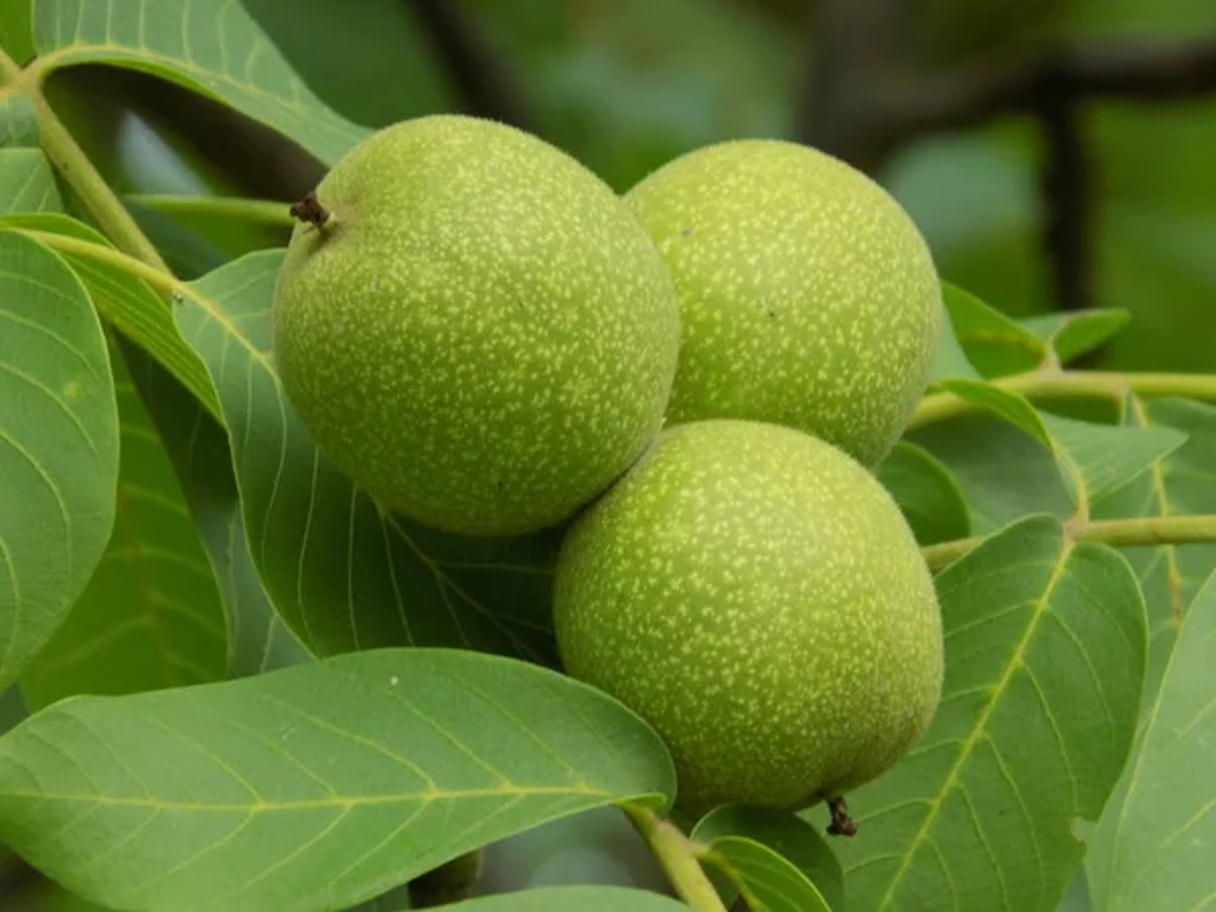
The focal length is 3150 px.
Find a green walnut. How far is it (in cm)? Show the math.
Pixel: (475, 327)
Edge pixels: (353, 148), (588, 497)
Size in pixels = √((588 - 353)² + (497 - 148)²) = 421 px
Actual size ≈ 4.7 cm
Distance from the camera = focal length × actual size / size in pixels = 3150 × 4.7 / 421 = 35.2 cm
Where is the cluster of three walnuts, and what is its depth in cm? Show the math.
Pixel: (645, 420)
Edge pixels: (365, 140), (931, 706)
Size in pixels = √((931 - 365)² + (706 - 140)²) = 800 px
Actual size ≈ 9.1 cm
Distance from the camera = focal length × actual size / size in pixels = 3150 × 9.1 / 800 = 35.8 cm
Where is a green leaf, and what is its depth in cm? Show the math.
Pixel: (341, 523)
Edge pixels: (179, 309), (544, 661)
Size in pixels = √((544 - 179)² + (661 - 309)²) = 507 px
Actual size ≈ 6.1 cm
Distance from the camera = focal length × actual size / size in pixels = 3150 × 6.1 / 507 = 37.9 cm
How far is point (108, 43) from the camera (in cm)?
41.6
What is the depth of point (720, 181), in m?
0.39
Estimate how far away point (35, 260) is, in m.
0.35
